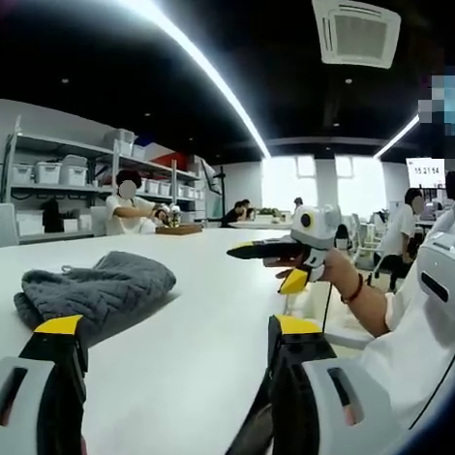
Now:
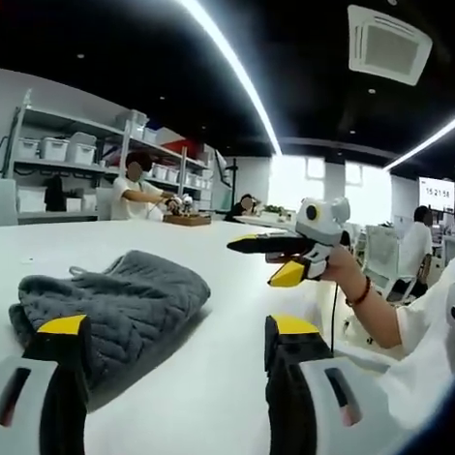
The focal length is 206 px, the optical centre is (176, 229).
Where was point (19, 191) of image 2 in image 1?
[18, 215]
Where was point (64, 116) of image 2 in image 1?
[54, 140]
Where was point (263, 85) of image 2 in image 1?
[243, 91]
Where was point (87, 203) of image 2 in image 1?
[83, 223]
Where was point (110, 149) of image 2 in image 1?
[102, 169]
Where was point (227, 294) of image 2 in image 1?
[198, 284]
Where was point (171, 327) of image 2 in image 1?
[134, 301]
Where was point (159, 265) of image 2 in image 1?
[131, 260]
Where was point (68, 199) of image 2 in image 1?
[65, 221]
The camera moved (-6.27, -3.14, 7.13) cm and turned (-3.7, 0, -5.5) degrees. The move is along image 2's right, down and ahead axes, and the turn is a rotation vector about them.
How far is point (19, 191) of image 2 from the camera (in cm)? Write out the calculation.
Match in image 1: (18, 215)
Lens distortion: too large to triangulate
Depth by eye ≈ 170.5 cm
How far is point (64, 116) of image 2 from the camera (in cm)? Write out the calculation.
Match in image 1: (54, 140)
Lens distortion: too large to triangulate
Depth by eye ≈ 179.6 cm
